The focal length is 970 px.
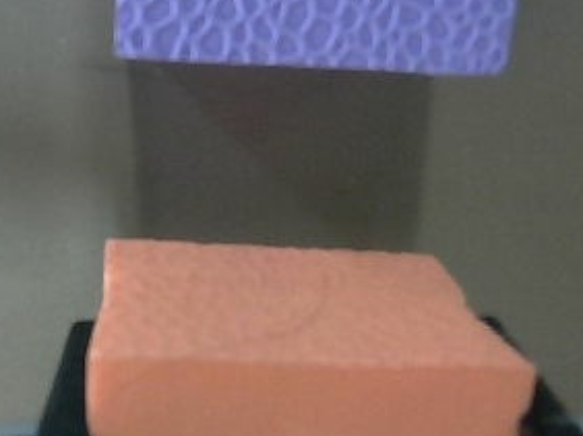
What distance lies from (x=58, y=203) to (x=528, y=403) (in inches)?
4.35

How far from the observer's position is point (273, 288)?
0.143 m

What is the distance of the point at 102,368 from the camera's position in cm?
11.5

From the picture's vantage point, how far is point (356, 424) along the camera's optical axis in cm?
11.9

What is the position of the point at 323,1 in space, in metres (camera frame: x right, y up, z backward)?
(0.004, 0.030, -0.133)

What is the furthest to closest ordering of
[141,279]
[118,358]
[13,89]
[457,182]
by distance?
[457,182], [13,89], [141,279], [118,358]

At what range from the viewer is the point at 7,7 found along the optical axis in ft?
0.618

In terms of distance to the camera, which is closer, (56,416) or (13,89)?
(56,416)

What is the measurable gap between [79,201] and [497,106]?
0.091 m

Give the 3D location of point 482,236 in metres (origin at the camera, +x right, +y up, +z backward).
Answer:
(0.042, -0.004, -0.217)

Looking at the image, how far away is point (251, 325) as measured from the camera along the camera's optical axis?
127 millimetres

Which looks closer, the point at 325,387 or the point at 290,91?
the point at 325,387

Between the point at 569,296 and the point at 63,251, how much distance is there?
0.370 ft

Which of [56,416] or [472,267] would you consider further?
[472,267]

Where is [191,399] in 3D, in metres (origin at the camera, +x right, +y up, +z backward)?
(-0.012, -0.021, -0.116)

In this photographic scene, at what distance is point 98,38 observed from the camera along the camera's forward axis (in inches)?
7.60

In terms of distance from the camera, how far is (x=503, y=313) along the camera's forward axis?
0.731ft

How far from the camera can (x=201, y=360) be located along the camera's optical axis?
0.377 feet

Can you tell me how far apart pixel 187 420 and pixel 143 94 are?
3.82 inches

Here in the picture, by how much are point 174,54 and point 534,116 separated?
0.347 ft

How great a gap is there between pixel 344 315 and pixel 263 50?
0.125ft

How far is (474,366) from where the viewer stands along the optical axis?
12.1cm

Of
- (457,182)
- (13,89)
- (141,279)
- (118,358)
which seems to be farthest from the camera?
(457,182)
